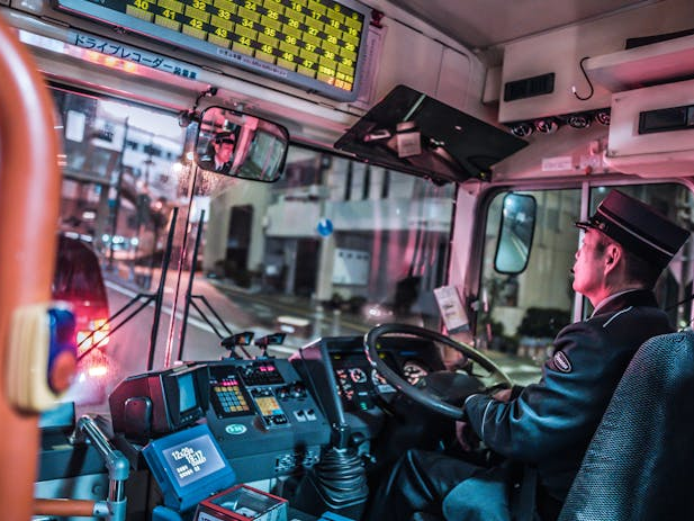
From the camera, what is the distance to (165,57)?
7.95 ft

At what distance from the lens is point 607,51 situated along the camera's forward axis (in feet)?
9.70

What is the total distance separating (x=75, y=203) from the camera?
652 inches

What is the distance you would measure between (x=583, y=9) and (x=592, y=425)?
2.12 m

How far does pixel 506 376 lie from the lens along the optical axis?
2.77 meters

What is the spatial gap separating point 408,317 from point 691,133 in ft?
7.58

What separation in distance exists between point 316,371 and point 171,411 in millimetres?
790

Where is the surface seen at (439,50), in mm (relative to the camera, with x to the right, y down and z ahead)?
(540, -1233, 3333)

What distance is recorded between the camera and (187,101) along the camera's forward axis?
2.75m

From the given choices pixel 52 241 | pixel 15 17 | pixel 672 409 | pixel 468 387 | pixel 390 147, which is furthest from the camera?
pixel 390 147

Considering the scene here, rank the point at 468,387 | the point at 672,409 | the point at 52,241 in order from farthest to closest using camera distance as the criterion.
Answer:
1. the point at 468,387
2. the point at 672,409
3. the point at 52,241

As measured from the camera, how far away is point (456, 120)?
3.11 metres

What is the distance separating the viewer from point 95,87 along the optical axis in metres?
2.52

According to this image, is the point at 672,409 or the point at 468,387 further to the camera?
the point at 468,387

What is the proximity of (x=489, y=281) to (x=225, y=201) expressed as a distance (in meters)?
1.95

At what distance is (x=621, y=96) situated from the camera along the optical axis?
2.71 metres

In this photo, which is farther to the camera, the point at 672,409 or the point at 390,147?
the point at 390,147

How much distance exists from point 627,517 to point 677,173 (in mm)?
1932

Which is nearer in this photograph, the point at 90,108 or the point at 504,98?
the point at 90,108

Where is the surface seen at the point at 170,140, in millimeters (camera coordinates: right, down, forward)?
(-934, -636, 3004)

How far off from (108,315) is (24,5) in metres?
2.95

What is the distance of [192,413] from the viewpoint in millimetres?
2253

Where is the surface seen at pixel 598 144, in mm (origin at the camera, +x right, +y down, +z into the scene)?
(1396, -642, 3153)
